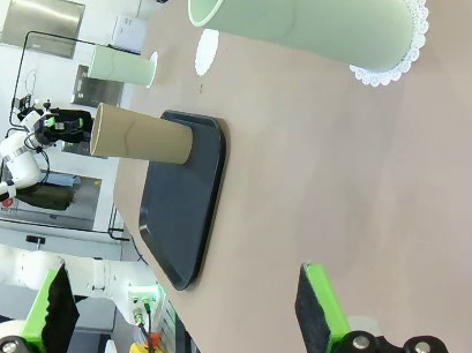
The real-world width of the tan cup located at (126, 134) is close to 7 centimeters.
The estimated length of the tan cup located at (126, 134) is 16 centimeters.
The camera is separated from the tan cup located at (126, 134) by 64 centimeters.
